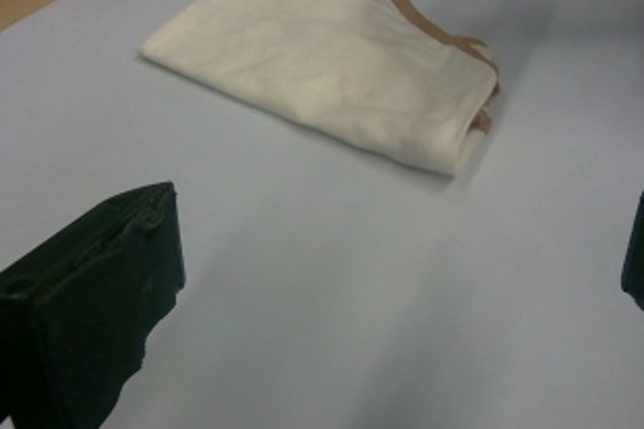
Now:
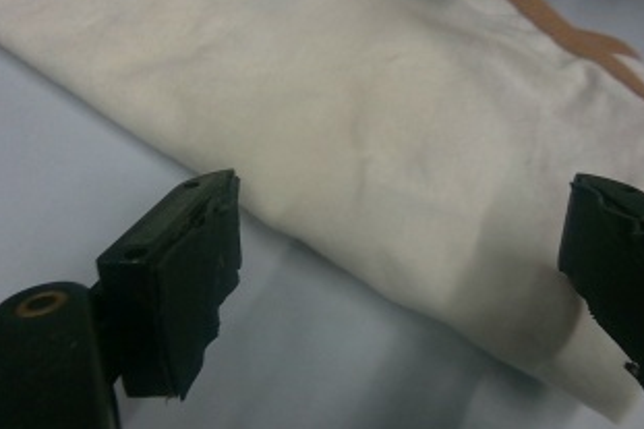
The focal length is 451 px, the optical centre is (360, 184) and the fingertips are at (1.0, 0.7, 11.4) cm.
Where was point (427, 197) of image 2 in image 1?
[374, 106]
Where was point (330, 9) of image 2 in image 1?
[326, 38]
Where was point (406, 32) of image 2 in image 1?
[363, 44]
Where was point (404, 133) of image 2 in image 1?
[363, 84]
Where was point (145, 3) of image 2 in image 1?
[236, 45]
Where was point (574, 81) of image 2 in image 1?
[445, 56]
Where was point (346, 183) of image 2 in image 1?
[337, 104]
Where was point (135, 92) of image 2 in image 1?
[238, 80]
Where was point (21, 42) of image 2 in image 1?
[182, 66]
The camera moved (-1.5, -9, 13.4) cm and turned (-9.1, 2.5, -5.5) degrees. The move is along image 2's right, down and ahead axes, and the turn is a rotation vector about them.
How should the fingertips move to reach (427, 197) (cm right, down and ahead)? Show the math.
Same point in image 1: (374, 106)
Lens distortion: small
Corrected for the turn = (374, 106) rotated by (9.1, -2.5, 5.5) degrees = (366, 31)
Parallax in y = 31 - 197 = -166 px
Pixels from centre = 31 - 184 = -153 px
Depth = (focal length · move down - pixels from centre · move ahead) / parallax = (451 · (-9) - (-153) · 13.4) / (-166) = (-4059 - (-2050.2)) / (-166) = -2008.8 / (-166) = 12.1 cm
Right of the camera = (x - centre x) · depth / focal length = (427 - 360) · 12.1 / 451 = 1.8 cm
Down from the camera = (y - centre y) · depth / focal length = (197 - 184) · 12.1 / 451 = 0.3 cm
Offset = (right, down, depth) - fingertips = (1.8, 0.3, 12.1) - (1.0, 0.7, 11.4) = (0.8, -0.4, 0.7) cm
Would the fingertips close on that exact spot? maybe
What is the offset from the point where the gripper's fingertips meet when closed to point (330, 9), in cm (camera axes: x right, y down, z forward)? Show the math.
Same point in image 1: (326, 38)
Lens distortion: small
Corrected for the turn = (326, 38) rotated by (9.1, -2.5, 5.5) degrees = (322, -51)
Parallax in y = -51 - 9 = -60 px
Pixels from centre = -51 - 184 = -235 px
Depth = (focal length · move down - pixels from centre · move ahead) / parallax = (451 · (-9) - (-235) · 13.4) / (-60) = (-4059 - (-3149)) / (-60) = -910 / (-60) = 15.2 cm
Right of the camera = (x - centre x) · depth / focal length = (330 - 360) · 15.2 / 451 = -1.0 cm
Down from the camera = (y - centre y) · depth / focal length = (9 - 184) · 15.2 / 451 = -5.9 cm
Offset = (right, down, depth) - fingertips = (-1.0, -5.9, 15.2) - (1.0, 0.7, 11.4) = (-2.0, -6.6, 3.8) cm
Would the fingertips close on that exact spot? no
